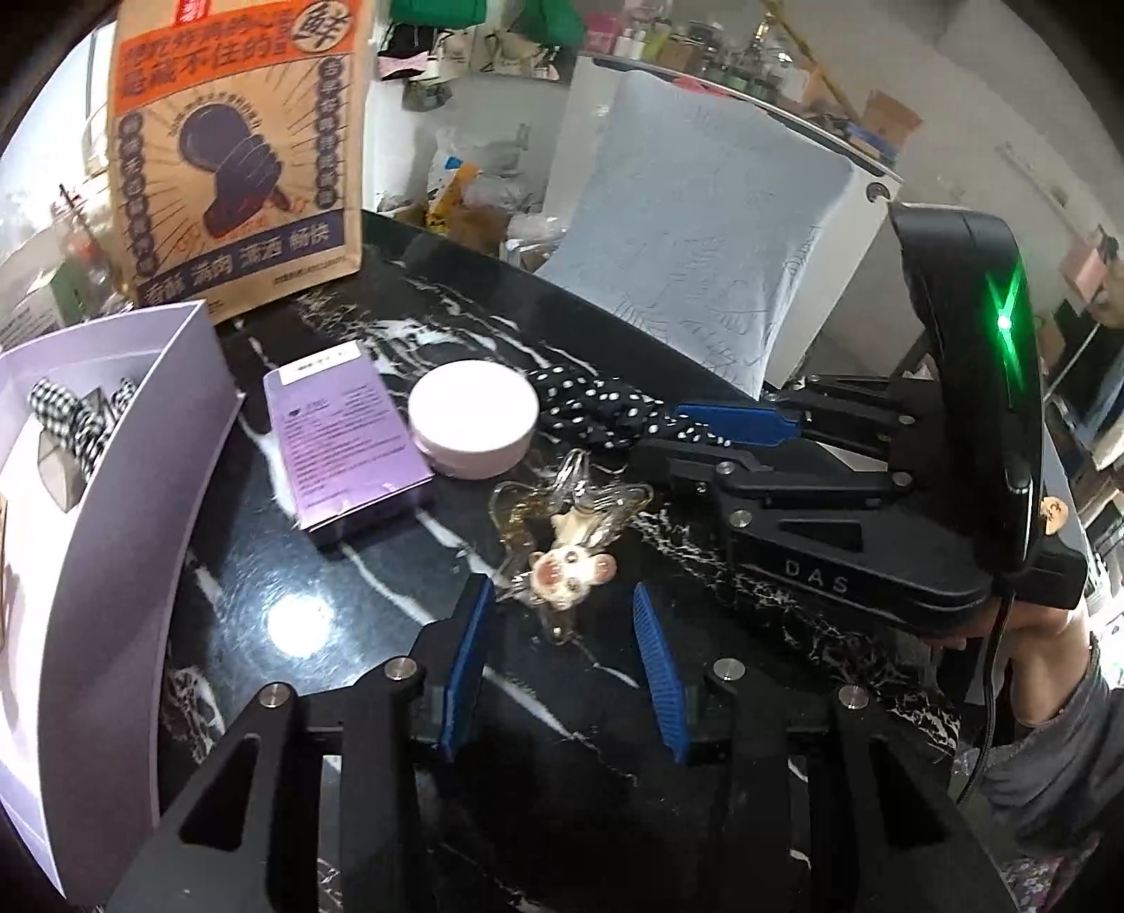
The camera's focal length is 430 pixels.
Please give distance of the round pink jar at (472,419) from the purple carton at (345,438). Tell me briefly. Around 4.9 cm, point to point.
Which one is closer to the lens, the purple carton or the scrunchie, in this image? Answer in a sentence. The purple carton is in front.
From this photo, how wide is the round pink jar? Tell me briefly. Maybe 4.8 cm.
how far is it the black marble table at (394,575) to the scrunchie at (598,407)
Tell me briefly. approx 10.4 cm
